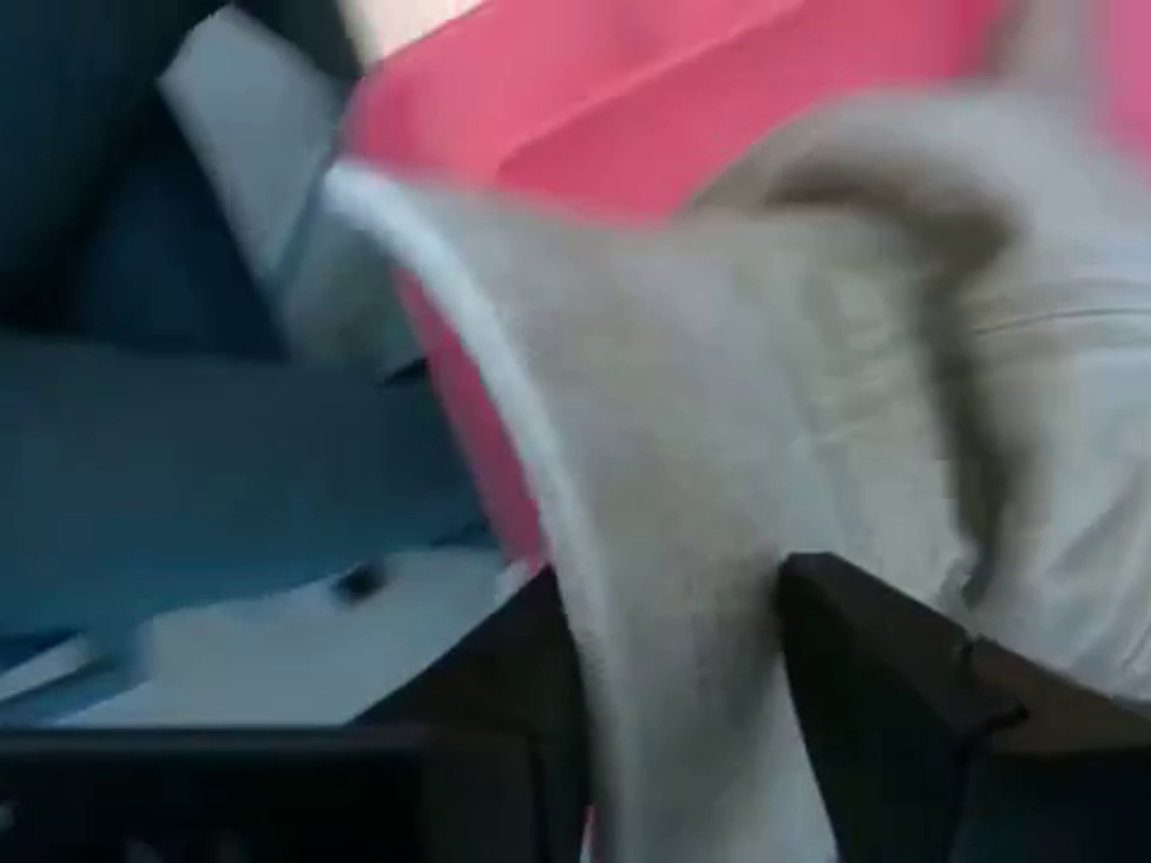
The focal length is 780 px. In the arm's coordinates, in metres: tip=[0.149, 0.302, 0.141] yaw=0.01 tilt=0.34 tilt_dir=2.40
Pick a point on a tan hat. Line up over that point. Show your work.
Tan hat: at (672, 696)
Spot straight below the gripper: (695, 569)
Error right in the picture ≈ 0.002 m
Error up in the picture ≈ -0.006 m
Picture right, in the arm's axes = (cos(yaw), sin(yaw)) = (cos(0.01), sin(0.01)) = (1.000, 0.010)
Picture up, in the arm's axes = (-sin(yaw), cos(yaw)) = (-0.010, 1.000)
Move = error right · picture right + error up · picture up = 0.002 · (1.000, 0.010) + (-0.006) · (-0.010, 1.000) = (0.002, -0.006) m
Target = tip + move = (0.149, 0.302) + (0.002, -0.006) = (0.151, 0.296) m
Length of the move = √(0.002² + (-0.006)²) = 0.006 m
Lined up before moving (within 0.02 m)? 0.006 < 0.02, so yes
